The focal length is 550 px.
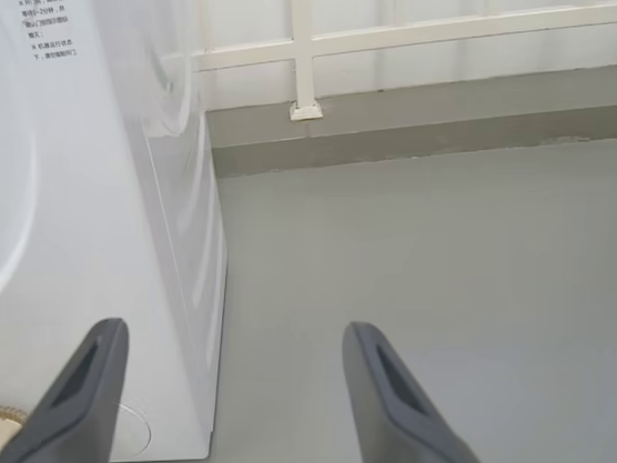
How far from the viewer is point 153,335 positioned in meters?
0.454

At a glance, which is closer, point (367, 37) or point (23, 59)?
point (23, 59)

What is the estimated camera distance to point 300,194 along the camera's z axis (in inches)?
42.61

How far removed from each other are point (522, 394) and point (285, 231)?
45.7cm

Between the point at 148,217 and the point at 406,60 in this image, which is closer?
the point at 148,217

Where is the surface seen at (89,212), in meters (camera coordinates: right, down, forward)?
(-0.160, -0.013, 0.387)

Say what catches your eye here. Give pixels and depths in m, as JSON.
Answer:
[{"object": "washing machine", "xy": [63, 215], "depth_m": 0.386}, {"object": "white railing", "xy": [506, 20], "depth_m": 1.171}]

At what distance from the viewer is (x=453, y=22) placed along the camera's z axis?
45.90 inches

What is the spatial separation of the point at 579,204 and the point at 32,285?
876 millimetres

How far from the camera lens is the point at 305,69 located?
1.156 m

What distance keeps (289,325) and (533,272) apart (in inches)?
14.00

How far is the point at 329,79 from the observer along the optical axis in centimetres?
128.8

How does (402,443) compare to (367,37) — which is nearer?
(402,443)

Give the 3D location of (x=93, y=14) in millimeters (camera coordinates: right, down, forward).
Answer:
(-129, -131, 321)

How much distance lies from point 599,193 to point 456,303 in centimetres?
39.8

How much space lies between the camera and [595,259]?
0.856 meters

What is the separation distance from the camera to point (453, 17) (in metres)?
1.187

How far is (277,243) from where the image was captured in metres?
0.937
